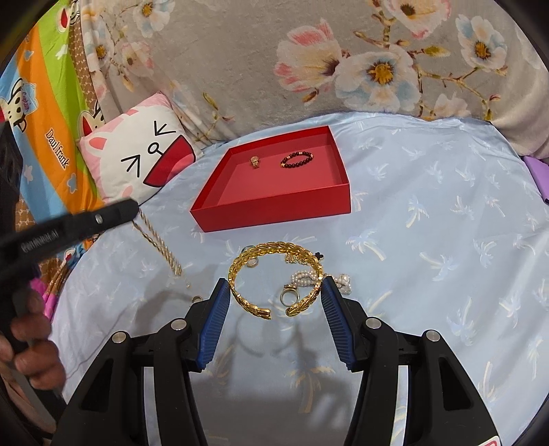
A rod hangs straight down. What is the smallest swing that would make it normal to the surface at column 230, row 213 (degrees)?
88
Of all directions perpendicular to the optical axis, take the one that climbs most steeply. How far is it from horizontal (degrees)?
51
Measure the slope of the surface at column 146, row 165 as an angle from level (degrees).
71
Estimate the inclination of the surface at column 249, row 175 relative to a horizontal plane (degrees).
3
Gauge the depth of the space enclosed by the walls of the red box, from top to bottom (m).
0.046
